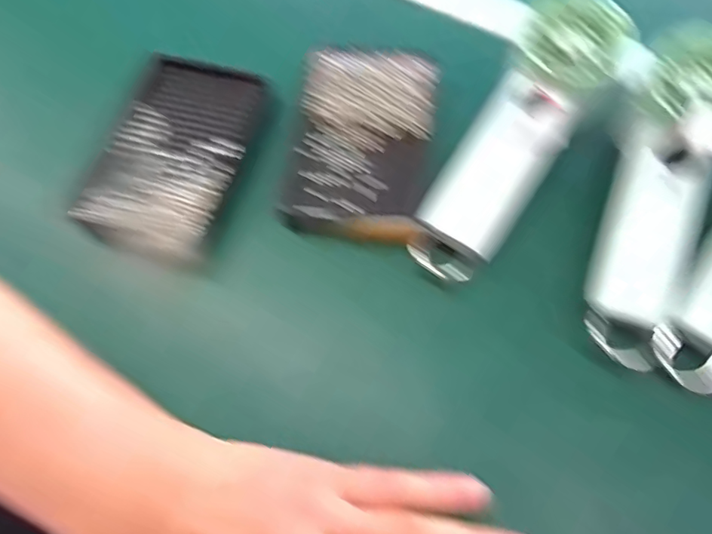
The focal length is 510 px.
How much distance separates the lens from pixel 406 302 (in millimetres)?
567

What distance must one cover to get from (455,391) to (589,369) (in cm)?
14.2

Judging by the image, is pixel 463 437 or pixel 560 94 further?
pixel 463 437

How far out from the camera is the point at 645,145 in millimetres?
294

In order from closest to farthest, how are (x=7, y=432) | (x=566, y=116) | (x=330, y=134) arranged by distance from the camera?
(x=7, y=432) → (x=566, y=116) → (x=330, y=134)

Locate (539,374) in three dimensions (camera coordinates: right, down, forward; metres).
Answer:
(0.173, 0.101, 0.468)

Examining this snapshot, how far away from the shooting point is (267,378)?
583 mm

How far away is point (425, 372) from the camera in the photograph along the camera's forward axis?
548 millimetres

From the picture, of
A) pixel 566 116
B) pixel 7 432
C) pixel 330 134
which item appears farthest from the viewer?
pixel 330 134

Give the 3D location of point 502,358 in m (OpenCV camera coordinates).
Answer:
(0.148, 0.092, 0.503)

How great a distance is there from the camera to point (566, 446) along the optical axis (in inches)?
16.41

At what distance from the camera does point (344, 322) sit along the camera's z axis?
0.591 m

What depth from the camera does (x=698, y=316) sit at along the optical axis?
0.269 m

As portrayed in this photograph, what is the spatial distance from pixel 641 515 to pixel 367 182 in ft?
0.965

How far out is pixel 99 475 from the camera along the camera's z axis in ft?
0.748

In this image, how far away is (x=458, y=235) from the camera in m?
0.298

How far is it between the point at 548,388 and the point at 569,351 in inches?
1.52

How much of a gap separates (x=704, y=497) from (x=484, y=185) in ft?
0.778

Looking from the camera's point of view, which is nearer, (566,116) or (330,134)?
(566,116)

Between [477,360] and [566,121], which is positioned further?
[477,360]

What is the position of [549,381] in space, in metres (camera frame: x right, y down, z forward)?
(0.178, 0.104, 0.457)

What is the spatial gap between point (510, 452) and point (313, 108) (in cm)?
34.4

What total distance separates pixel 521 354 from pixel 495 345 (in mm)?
32
